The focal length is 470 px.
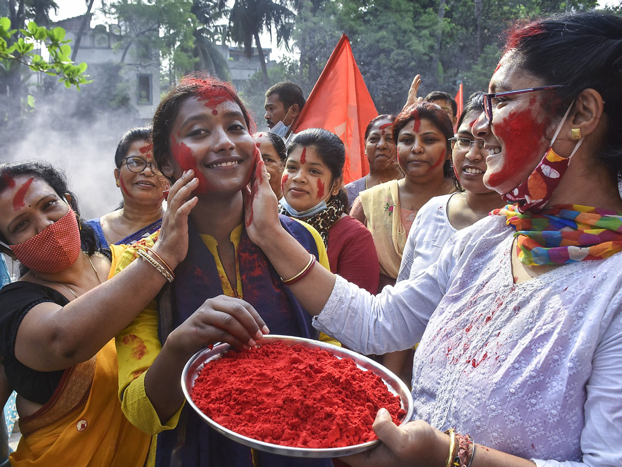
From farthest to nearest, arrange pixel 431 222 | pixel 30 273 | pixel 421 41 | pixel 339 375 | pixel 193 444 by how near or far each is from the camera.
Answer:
pixel 421 41
pixel 431 222
pixel 30 273
pixel 193 444
pixel 339 375

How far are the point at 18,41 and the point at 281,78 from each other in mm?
27139

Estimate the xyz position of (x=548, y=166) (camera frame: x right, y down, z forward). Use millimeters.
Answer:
(752, -213, 1480)

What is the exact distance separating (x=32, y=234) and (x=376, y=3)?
24.9 m

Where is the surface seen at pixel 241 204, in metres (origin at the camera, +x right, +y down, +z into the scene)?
(-0.31, -0.13, 2.10)

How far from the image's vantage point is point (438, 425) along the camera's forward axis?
4.96 feet

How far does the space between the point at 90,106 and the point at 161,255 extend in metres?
25.7

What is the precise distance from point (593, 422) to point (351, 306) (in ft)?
2.97

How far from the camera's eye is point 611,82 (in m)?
1.41

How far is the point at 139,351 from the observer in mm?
1742

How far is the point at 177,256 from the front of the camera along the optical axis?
177 cm

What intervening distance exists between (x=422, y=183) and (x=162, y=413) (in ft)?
9.44

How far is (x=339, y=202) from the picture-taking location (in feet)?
12.0

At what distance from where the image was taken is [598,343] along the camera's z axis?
4.18 ft

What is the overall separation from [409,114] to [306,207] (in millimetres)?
1199

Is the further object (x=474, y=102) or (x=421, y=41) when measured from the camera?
(x=421, y=41)

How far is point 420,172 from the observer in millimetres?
3836

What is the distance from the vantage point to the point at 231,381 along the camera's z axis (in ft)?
4.83

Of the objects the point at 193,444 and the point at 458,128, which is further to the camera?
the point at 458,128

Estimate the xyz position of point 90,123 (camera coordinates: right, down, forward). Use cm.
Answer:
(-1106, -551, 2347)

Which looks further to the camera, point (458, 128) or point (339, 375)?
point (458, 128)

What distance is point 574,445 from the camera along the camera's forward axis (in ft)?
4.23

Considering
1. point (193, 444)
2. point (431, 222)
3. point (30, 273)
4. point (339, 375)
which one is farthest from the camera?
point (431, 222)
